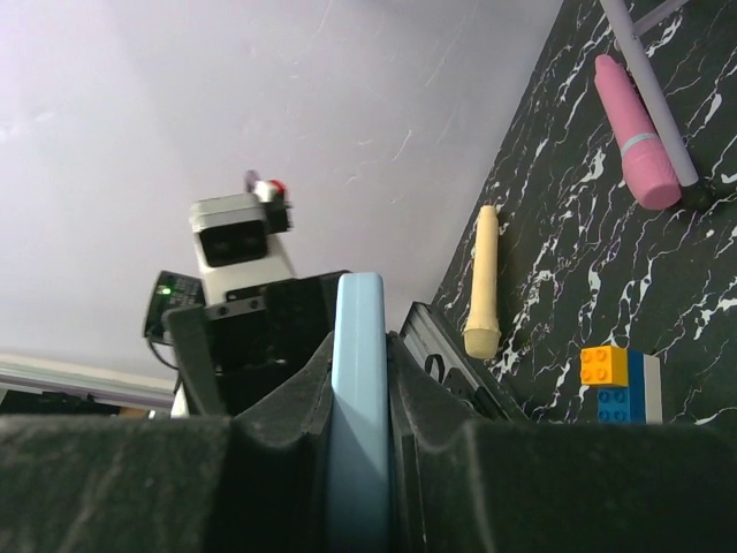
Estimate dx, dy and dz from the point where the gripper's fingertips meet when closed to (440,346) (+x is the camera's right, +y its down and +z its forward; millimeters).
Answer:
(122, 91, 618)

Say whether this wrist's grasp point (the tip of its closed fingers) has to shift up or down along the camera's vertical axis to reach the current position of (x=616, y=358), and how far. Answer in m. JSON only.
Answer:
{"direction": "down", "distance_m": 0.045}

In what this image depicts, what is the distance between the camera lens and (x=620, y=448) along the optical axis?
0.033 meters

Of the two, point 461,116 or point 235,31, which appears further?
point 461,116

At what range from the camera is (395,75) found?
716 mm

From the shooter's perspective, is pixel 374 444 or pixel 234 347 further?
pixel 234 347

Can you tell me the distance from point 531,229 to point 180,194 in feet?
1.771

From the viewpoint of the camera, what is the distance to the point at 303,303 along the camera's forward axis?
291 mm

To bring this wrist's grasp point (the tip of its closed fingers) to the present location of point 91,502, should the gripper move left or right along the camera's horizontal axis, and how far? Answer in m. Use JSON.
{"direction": "left", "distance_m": 0.017}

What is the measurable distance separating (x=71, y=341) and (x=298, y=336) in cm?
68.3

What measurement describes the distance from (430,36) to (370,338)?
2.383 feet

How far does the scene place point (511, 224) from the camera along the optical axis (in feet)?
2.151

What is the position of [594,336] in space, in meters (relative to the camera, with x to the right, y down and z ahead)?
(0.234, 0.058, 0.465)

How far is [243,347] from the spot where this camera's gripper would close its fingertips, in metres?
0.165

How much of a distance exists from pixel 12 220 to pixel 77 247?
9.6cm

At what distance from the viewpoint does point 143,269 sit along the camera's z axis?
756mm

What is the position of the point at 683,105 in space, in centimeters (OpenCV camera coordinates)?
(30.7, -17.1, 43.5)

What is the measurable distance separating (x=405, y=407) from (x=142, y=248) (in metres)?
0.766

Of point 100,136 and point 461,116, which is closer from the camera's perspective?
point 100,136

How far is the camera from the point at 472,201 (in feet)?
2.635

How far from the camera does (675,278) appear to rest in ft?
1.307

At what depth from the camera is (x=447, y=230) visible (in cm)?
83.4

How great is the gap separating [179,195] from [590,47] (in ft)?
2.084

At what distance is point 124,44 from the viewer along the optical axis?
0.633 metres

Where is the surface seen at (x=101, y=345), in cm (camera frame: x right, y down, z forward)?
(-47.3, 11.3, 79.3)

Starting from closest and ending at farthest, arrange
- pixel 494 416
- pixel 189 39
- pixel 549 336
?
1. pixel 549 336
2. pixel 494 416
3. pixel 189 39

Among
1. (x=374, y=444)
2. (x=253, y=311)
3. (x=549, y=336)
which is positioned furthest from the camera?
(x=549, y=336)
